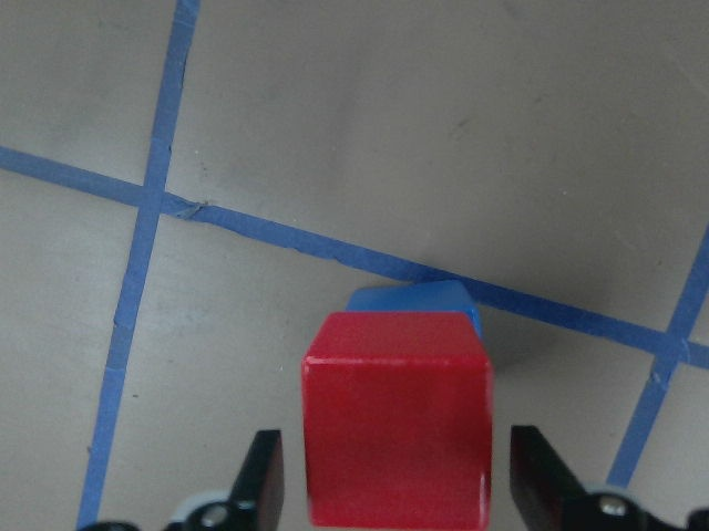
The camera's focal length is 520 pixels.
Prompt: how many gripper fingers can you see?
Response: there are two gripper fingers in view.

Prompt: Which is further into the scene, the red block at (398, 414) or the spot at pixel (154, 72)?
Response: the spot at pixel (154, 72)

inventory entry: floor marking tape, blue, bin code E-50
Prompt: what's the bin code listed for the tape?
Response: the bin code listed for the tape is E-50.

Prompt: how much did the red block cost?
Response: i can't tell its price from a photo.

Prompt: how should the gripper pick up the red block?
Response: squeeze it gently from both sides

